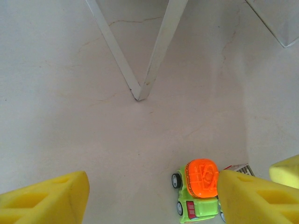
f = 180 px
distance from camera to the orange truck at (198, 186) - 139 millimetres
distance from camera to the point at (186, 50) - 244 millimetres
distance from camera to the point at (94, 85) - 189 millimetres
